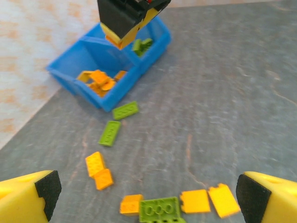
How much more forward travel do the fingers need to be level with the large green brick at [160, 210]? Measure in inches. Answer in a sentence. The forward distance from the fingertips along the gripper's axis to the large green brick at [160, 210] is 4.9 inches.
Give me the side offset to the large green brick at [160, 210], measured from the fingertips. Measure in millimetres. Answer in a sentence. To be in line with the large green brick at [160, 210], the fingertips should slide 20 millimetres to the right.
